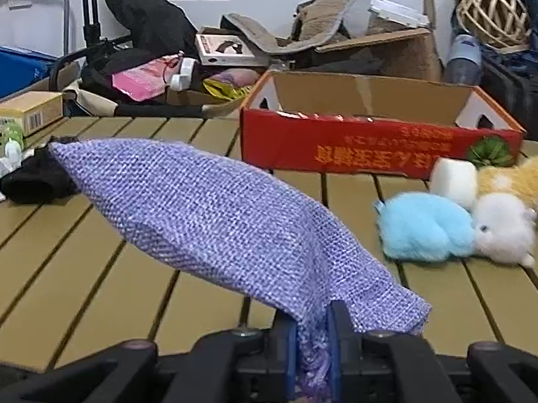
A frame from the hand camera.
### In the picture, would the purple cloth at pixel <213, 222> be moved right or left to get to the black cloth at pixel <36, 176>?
left

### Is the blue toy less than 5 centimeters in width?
no

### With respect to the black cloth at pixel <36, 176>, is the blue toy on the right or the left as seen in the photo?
right

